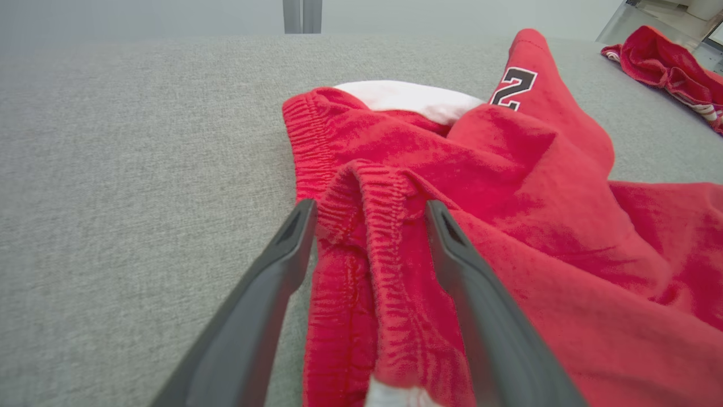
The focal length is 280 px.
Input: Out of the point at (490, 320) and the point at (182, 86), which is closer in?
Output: The point at (490, 320)
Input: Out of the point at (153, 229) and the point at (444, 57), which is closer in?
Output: The point at (153, 229)
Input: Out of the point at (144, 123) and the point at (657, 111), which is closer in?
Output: The point at (144, 123)
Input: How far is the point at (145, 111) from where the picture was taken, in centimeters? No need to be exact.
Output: 17 cm
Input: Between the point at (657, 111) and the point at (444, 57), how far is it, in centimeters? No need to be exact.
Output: 26 cm
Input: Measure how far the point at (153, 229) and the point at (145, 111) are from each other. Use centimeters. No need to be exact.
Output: 9 cm
